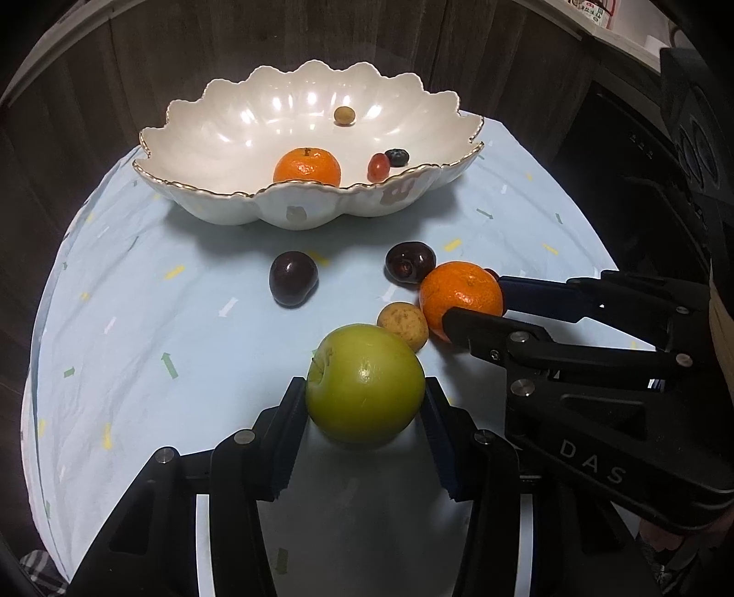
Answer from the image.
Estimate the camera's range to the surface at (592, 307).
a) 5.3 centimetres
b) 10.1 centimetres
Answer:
b)
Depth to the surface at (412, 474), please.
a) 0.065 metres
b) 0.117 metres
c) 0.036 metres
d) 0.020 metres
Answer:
b)
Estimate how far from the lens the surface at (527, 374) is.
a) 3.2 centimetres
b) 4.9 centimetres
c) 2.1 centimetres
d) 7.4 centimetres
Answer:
d)
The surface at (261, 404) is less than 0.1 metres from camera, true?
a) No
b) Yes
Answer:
a)
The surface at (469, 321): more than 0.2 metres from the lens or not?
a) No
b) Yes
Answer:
a)
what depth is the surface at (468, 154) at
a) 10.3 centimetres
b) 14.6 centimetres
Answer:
b)
